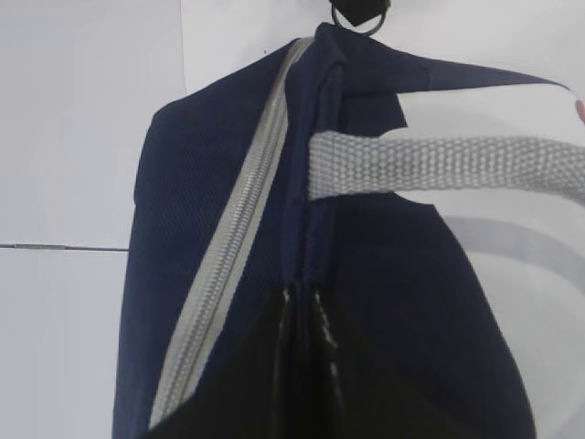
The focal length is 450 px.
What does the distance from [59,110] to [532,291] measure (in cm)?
39.6

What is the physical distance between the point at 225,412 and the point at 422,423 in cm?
3.0

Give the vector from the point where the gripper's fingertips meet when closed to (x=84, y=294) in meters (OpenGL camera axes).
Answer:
(-0.180, -0.041, -0.266)

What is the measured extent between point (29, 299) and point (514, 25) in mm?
415

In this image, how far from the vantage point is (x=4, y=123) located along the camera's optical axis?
0.386m

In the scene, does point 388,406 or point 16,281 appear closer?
point 388,406

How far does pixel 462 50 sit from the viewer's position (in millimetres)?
306

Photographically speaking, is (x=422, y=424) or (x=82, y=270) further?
(x=82, y=270)

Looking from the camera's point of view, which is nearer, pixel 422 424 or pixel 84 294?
pixel 422 424

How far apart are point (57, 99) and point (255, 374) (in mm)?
402

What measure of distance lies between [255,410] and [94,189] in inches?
14.76

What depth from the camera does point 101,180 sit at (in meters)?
0.406

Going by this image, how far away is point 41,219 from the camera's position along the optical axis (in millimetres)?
385

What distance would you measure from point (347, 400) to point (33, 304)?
1.240ft

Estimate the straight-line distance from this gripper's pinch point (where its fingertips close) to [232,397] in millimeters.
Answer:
45

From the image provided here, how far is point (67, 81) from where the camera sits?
0.410m

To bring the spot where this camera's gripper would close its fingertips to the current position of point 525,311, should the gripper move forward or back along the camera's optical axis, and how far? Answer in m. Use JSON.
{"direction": "forward", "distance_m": 0.130}

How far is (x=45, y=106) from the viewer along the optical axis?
40.3 cm

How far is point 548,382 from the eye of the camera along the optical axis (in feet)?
0.792

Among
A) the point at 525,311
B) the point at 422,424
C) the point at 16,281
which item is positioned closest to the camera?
the point at 422,424

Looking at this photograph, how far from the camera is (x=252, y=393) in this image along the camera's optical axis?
0.078 m

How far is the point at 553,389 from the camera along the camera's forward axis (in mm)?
240

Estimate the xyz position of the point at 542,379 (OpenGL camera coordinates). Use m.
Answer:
(0.134, -0.093, -0.243)

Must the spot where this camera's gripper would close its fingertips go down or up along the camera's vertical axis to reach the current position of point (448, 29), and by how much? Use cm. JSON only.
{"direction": "up", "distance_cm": 15.7}

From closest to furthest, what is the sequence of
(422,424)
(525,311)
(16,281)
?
(422,424) < (525,311) < (16,281)

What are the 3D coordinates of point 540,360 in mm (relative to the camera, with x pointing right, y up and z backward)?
(133, -84, -244)

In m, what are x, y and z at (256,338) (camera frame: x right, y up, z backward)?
(-0.008, -0.029, -0.099)
